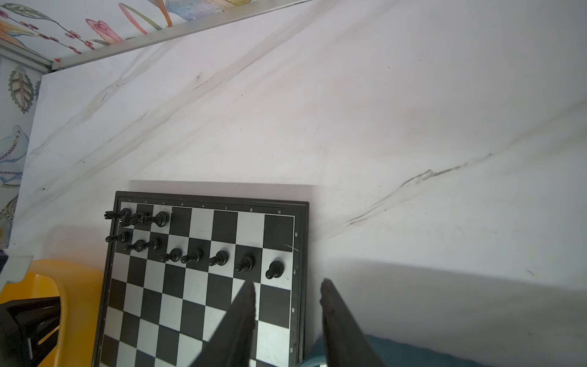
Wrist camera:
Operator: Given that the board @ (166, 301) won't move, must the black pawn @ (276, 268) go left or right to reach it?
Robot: Left
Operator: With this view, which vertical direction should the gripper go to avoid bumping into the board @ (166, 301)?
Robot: Up
